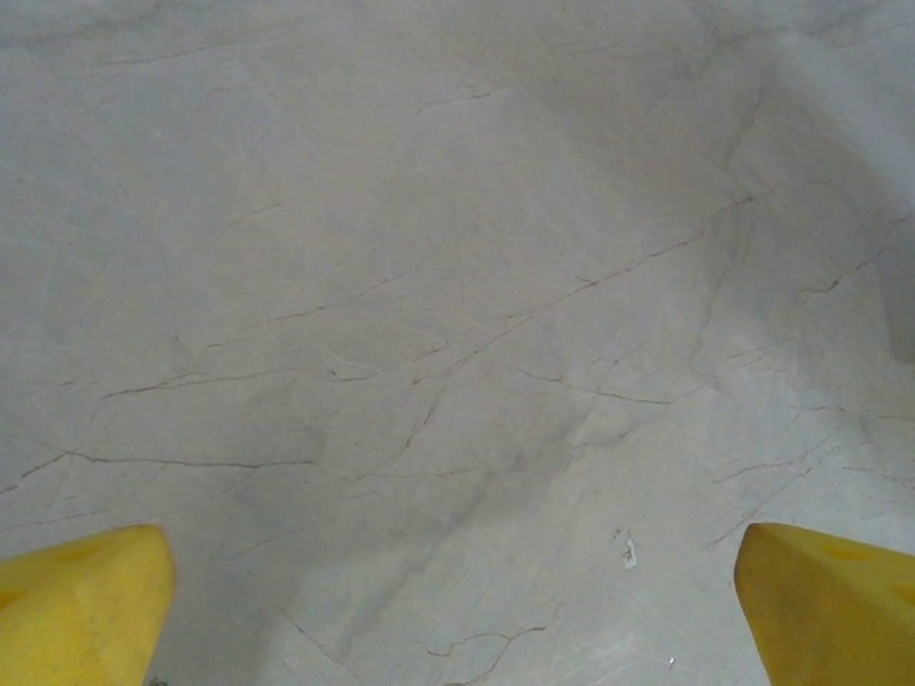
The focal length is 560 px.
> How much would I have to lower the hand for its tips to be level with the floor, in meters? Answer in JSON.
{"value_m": 0.069}
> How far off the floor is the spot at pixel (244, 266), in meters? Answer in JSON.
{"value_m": 0.000}
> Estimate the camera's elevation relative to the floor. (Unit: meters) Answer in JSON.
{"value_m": 0.162}
